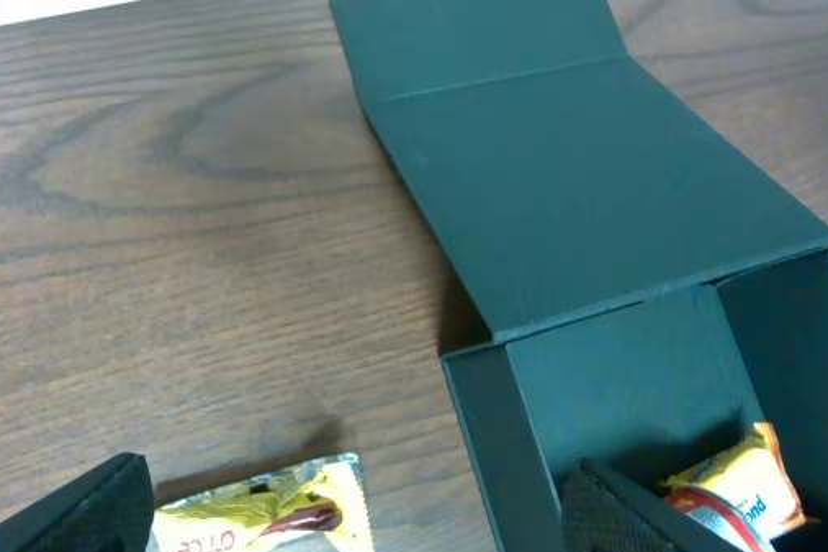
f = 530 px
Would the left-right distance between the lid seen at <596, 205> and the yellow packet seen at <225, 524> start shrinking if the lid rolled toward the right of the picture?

no

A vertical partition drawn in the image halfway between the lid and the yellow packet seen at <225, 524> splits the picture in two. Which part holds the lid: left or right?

right

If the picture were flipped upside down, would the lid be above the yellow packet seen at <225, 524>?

no

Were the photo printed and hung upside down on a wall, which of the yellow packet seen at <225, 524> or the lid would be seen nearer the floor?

the lid

